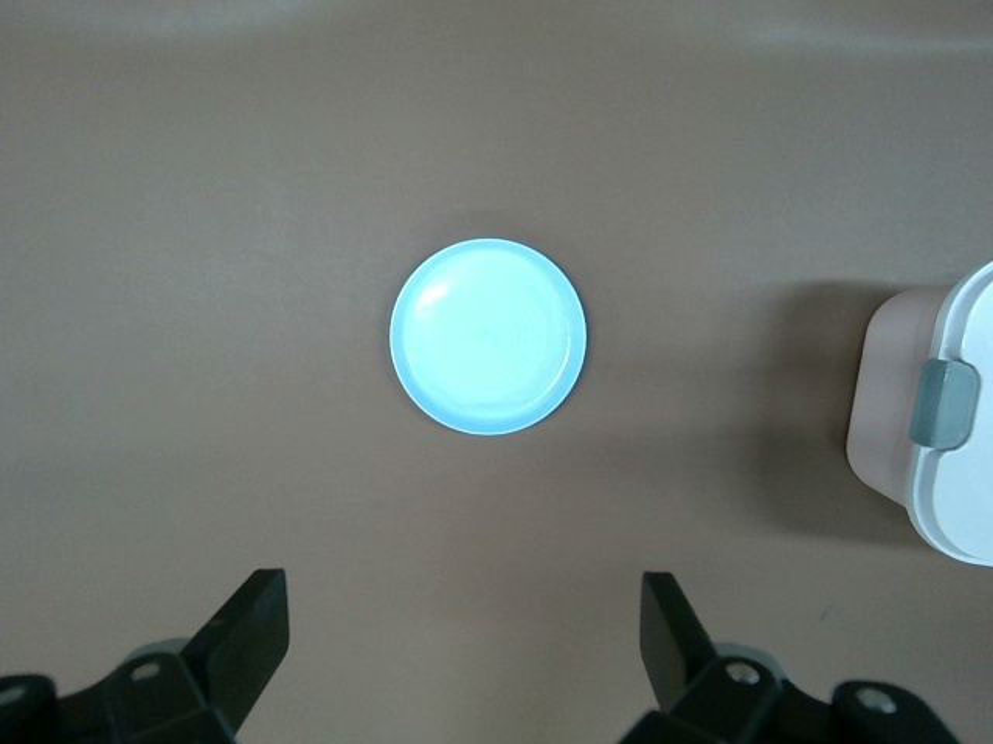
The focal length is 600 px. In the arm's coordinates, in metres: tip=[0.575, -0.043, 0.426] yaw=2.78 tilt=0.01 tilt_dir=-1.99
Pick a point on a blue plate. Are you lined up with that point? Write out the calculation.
Blue plate: at (487, 338)
Spot straight below the gripper: (491, 410)
Gap right in the picture ≈ -0.002 m
Gap up in the picture ≈ 0.070 m
Picture right, in the arm's axes = (cos(yaw), sin(yaw)) = (cos(2.78), sin(2.78)) = (-0.935, 0.354)
Picture up, in the arm's axes = (-sin(yaw), cos(yaw)) = (-0.354, -0.935)
Move = gap right × picture right + gap up × picture up = -0.002 × (-0.935, 0.354) + 0.070 × (-0.354, -0.935) = (-0.023, -0.066) m
New position = tip + move = (0.575, -0.043) + (-0.023, -0.066) = (0.552, -0.109) m
Distance to move = √((-0.023)² + (-0.066)²) = 0.070 m
Lined up (within 0.02 m)? 0.070 ≥ 0.02, so no
